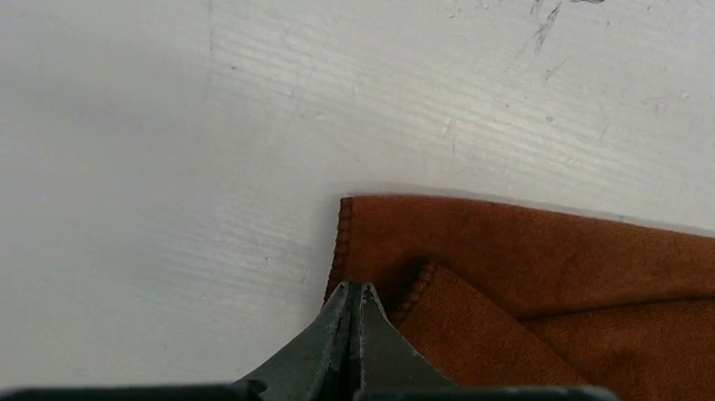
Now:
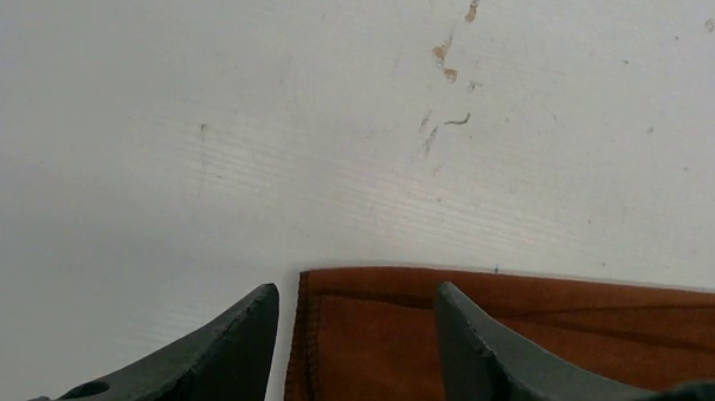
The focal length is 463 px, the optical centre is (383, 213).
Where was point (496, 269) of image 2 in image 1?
[619, 223]
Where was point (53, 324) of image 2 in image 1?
[22, 259]
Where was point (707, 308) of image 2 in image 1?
out of view
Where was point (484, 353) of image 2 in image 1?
on the gripper
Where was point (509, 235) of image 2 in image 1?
[645, 177]
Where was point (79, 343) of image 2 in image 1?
[57, 285]
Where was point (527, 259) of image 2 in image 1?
[665, 212]
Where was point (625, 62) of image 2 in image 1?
out of view
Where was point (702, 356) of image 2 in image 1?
out of view
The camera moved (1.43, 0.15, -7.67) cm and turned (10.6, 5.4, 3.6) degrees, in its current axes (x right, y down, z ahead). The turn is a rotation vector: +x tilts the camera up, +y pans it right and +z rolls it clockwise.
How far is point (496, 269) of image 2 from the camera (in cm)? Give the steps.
Same point in image 1: (619, 223)
Lens distortion: small
With the camera's turn undone = (619, 223) rotated by (-10.6, -5.4, -3.6) degrees = (573, 294)
Disparity in x = 573 − 496 = 77 px
Pixels from centre = 573 − 383 = 190 px
Depth = (focal length × move right − pixels from centre × move ahead) ÷ disparity = (463 × 1.43 − 190 × (-7.67)) ÷ 77 = (662.09 − (-1457.3)) ÷ 77 = 2119.39 ÷ 77 = 27.5 cm
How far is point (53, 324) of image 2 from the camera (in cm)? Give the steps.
Same point in image 1: (22, 259)
Lens distortion: small
With the camera's turn undone = (22, 259) rotated by (-10.6, -5.4, -3.6) degrees = (-65, 384)
Disparity in x = -65 − 53 = -118 px
Pixels from centre = -65 − 383 = -448 px
Depth = (focal length × move right − pixels from centre × move ahead) ÷ disparity = (463 × 1.43 − (-448) × (-7.67)) ÷ (-118) = (662.09 − 3436.16) ÷ (-118) = -2774.07 ÷ (-118) = 23.5 cm
